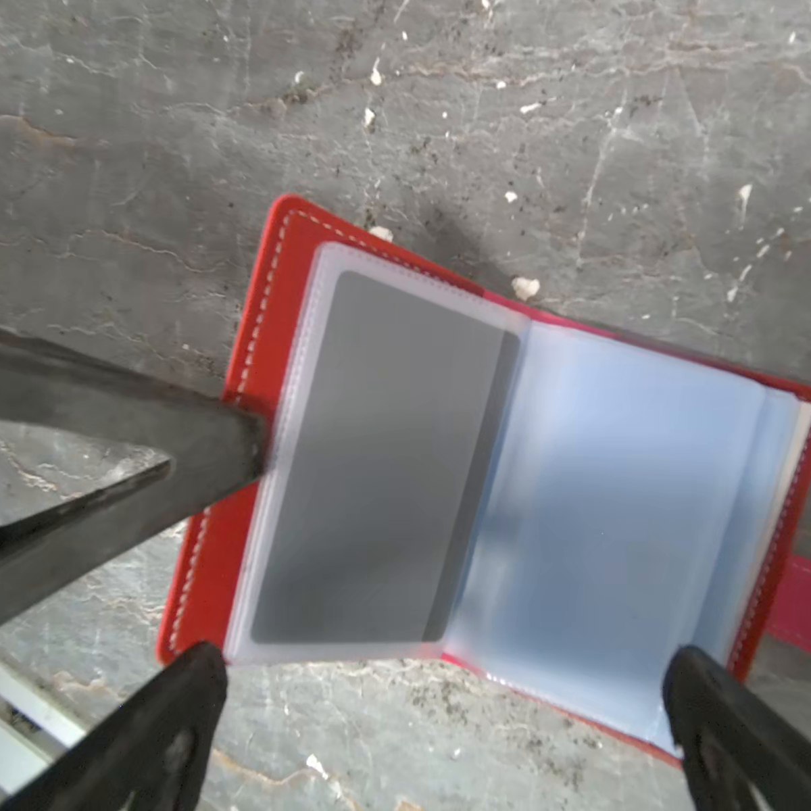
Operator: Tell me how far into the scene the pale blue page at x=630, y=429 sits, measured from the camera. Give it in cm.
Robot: 12.4 cm.
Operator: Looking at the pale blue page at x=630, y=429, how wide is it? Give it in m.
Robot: 0.062 m.
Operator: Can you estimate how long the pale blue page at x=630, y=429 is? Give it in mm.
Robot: 94 mm.
